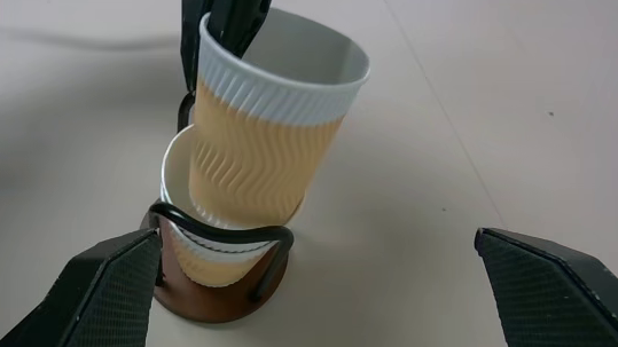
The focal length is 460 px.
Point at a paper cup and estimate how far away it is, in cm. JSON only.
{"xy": [272, 107], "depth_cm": 15.5}
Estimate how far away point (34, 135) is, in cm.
33.3
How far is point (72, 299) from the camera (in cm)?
6.8
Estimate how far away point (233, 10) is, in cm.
16.9
